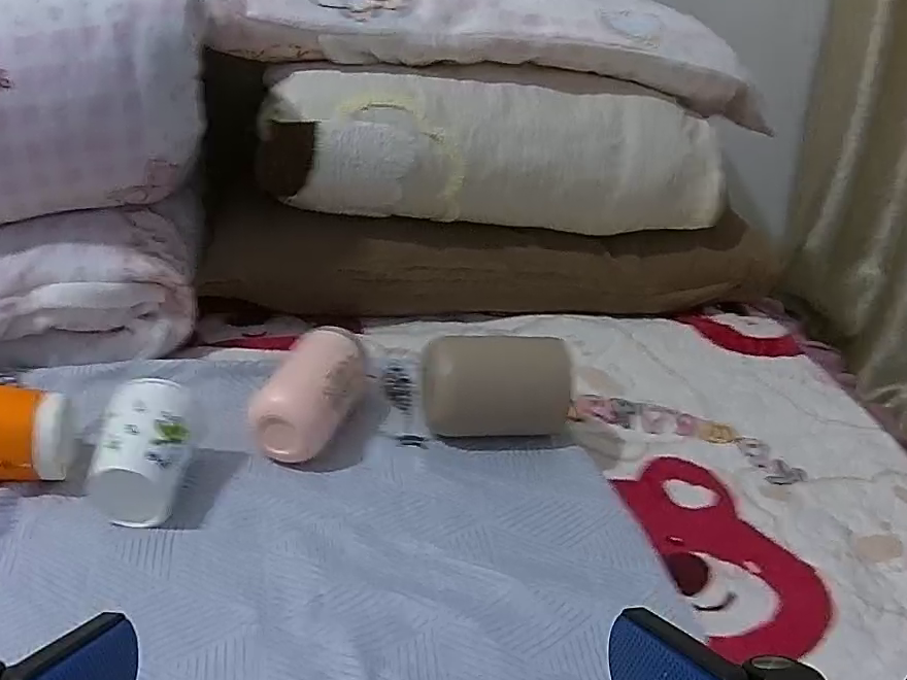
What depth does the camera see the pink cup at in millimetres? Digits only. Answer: 521
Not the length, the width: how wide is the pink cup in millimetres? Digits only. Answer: 60
